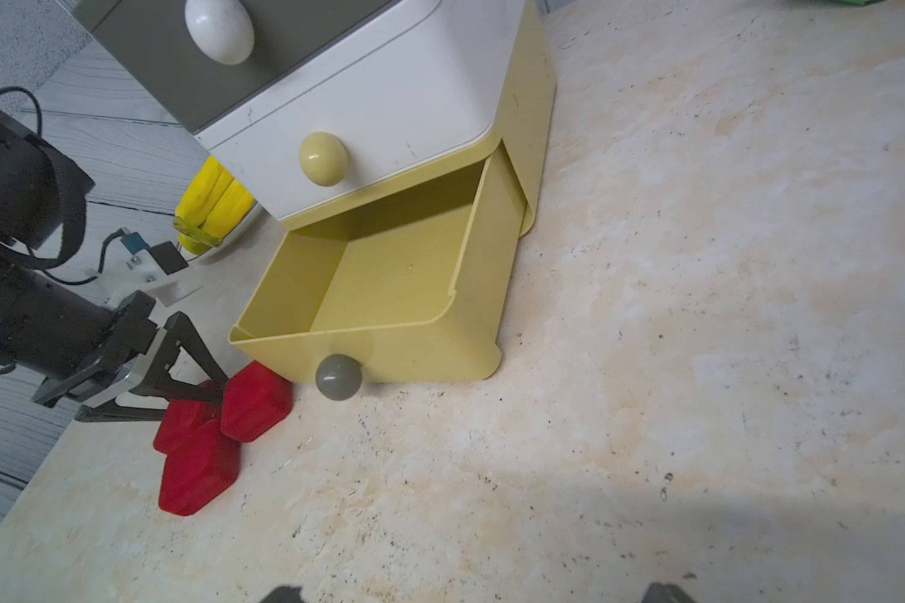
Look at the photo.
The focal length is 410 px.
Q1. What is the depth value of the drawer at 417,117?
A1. 236 mm

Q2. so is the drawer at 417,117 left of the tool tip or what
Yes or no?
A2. Yes

